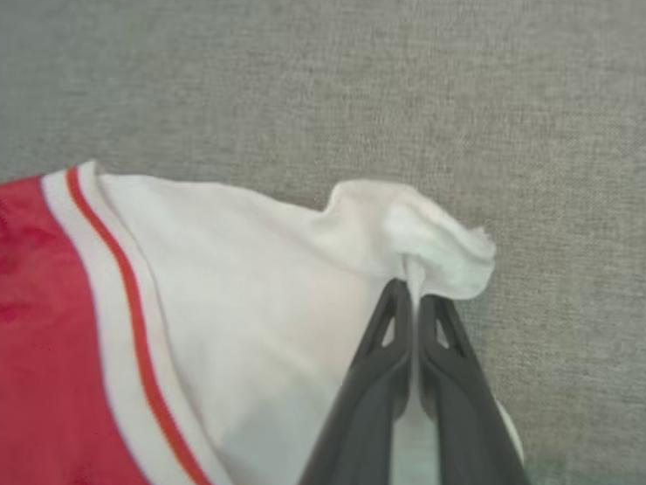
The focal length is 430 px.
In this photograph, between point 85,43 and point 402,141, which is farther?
point 85,43

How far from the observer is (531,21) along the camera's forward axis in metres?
0.135

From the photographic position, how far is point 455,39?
0.458 feet

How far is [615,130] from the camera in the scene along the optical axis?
0.121 metres

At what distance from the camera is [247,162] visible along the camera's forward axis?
14.7cm

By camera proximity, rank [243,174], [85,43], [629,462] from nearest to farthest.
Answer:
[629,462] → [243,174] → [85,43]

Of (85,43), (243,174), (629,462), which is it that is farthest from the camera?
(85,43)

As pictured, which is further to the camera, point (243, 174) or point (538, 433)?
point (243, 174)

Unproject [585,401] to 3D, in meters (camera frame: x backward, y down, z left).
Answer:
(-0.111, 0.046, -0.075)

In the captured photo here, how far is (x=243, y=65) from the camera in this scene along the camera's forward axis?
156 mm

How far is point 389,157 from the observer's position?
13.6cm

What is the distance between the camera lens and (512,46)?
134mm

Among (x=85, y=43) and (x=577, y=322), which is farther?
(x=85, y=43)

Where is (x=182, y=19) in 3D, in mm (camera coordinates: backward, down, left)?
(-166, -81, 50)

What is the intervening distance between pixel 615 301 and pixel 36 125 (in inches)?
8.02

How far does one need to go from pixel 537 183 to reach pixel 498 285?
3.4 cm

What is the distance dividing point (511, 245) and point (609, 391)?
0.051m

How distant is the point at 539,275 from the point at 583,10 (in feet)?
0.302

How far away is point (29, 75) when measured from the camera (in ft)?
0.575

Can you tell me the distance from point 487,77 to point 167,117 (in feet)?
0.358

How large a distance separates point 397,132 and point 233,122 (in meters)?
0.056

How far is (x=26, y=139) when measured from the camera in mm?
169

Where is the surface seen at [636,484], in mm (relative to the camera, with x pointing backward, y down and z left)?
(-105, 69, -88)
